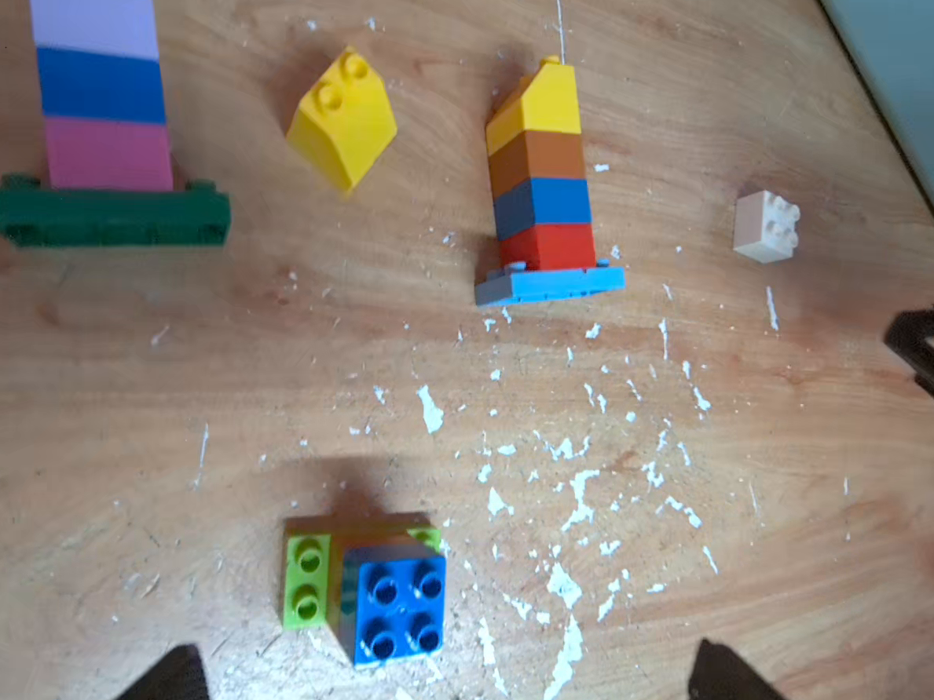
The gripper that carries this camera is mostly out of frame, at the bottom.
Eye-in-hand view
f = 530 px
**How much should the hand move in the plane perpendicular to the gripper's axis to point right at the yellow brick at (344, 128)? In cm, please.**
That's 4 centimetres to the left and 7 centimetres up.

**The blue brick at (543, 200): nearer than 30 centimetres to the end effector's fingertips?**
Yes.

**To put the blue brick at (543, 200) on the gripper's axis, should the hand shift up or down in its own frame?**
To aim directly at the blue brick at (543, 200), the end effector must shift, in its own frame, up.

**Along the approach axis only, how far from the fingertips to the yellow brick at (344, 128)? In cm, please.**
Still 15 centimetres.

